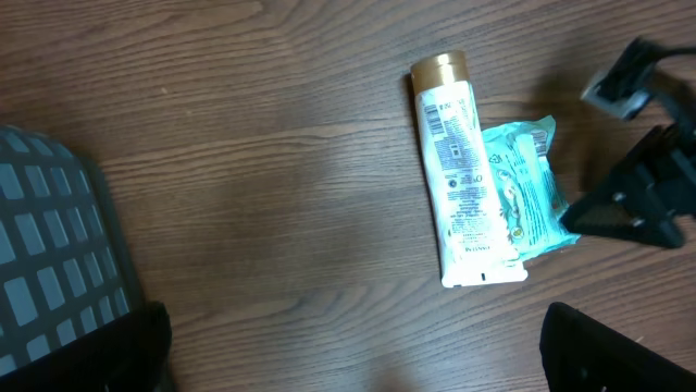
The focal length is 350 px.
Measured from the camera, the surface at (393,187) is 0.344 m away.
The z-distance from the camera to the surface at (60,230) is 0.237 m.
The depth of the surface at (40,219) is 0.222 m.
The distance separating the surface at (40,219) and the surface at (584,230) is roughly 0.396 m.
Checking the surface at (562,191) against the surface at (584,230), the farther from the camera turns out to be the surface at (562,191).
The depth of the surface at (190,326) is 0.350 m.
